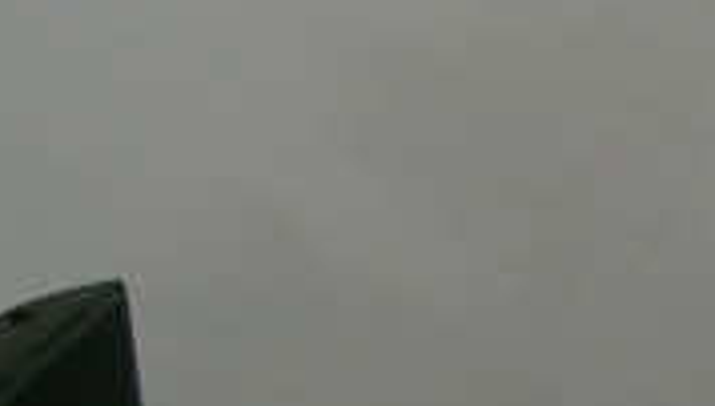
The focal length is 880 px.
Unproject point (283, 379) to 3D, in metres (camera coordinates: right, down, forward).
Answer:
(-0.012, 0.030, 0.148)

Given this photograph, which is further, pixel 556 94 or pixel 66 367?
pixel 556 94

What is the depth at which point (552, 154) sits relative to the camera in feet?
0.519

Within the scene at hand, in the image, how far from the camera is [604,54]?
0.544 feet

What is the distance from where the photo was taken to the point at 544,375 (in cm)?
14.1

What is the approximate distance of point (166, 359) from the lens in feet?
0.503

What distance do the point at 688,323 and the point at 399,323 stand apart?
0.049 metres

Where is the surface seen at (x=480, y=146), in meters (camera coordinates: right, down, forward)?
(0.023, -0.010, 0.161)

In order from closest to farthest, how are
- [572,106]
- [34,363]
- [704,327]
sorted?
[34,363]
[704,327]
[572,106]

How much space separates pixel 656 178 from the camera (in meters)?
0.153

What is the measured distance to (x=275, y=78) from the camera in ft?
0.575

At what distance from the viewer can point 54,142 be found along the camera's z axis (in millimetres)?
177

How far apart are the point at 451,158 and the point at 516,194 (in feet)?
0.046

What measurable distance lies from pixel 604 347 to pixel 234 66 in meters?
0.090

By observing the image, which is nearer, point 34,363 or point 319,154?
point 34,363

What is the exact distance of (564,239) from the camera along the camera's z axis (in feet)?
0.494

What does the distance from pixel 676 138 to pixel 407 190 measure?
0.050 metres

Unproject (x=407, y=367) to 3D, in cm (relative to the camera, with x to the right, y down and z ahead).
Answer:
(0.9, 2.8, 14.5)

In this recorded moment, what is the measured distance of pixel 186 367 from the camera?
0.499 ft

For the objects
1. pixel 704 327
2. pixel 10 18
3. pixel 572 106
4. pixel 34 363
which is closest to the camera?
pixel 34 363

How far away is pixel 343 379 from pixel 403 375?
1.0cm

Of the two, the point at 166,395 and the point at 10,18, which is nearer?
the point at 166,395

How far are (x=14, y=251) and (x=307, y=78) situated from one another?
62 mm
